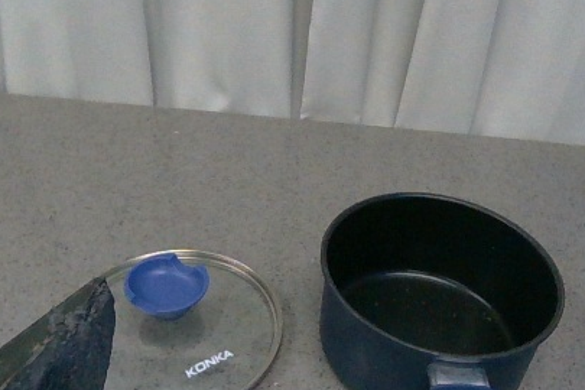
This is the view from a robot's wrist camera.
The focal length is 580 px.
Please say whether the pot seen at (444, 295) lies to the right of the robot's hand. Yes or no? Answer: yes
How far does the hand have to reach forward to get level with the pot? Answer: about 29.9 cm
